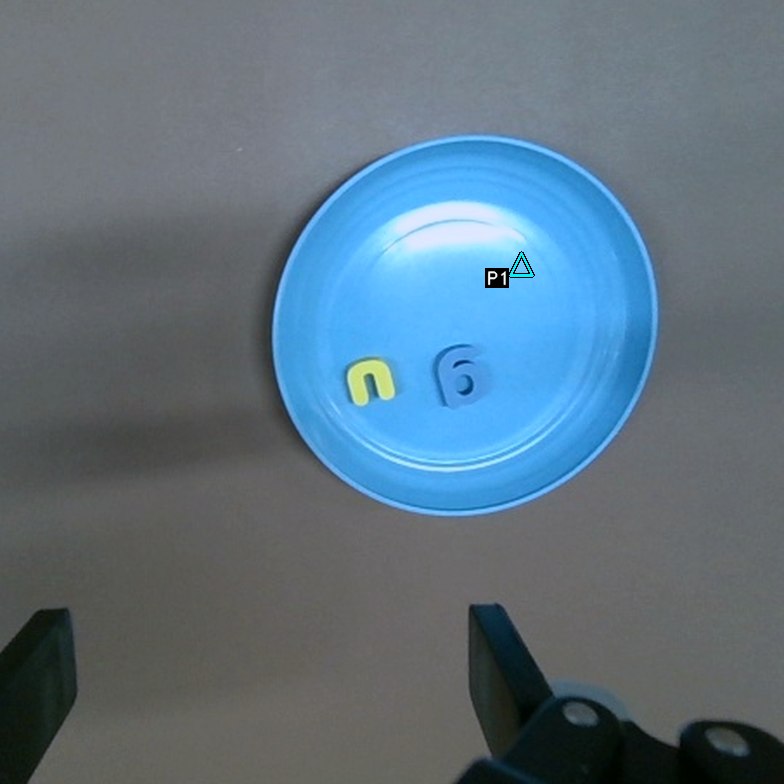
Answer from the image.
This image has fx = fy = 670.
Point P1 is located 25 centimetres from the end effector's fingertips.
